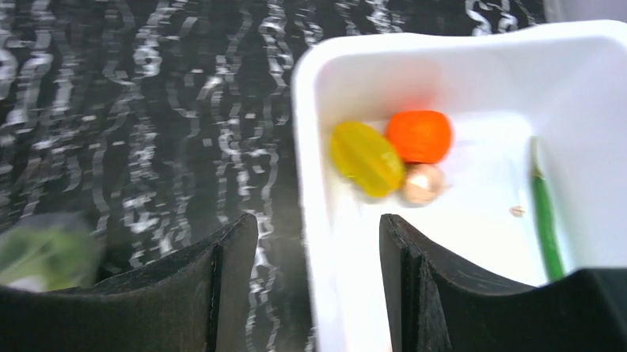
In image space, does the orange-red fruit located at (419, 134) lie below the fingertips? no
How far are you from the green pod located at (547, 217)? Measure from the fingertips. around 14 inches
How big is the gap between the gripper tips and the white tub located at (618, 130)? around 13 inches
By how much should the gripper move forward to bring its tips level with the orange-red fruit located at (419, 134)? around 7 inches
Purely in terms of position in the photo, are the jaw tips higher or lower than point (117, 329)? higher
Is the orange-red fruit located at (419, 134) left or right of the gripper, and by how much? right 4 inches
